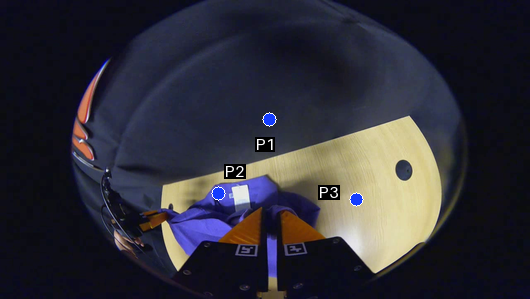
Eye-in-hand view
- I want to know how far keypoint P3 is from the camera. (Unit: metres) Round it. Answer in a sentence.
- It's about 0.23 m away.
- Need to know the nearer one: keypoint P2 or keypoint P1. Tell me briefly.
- Keypoint P1, it seems.
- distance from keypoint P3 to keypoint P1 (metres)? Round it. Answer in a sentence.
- That's roughly 0.27 m.
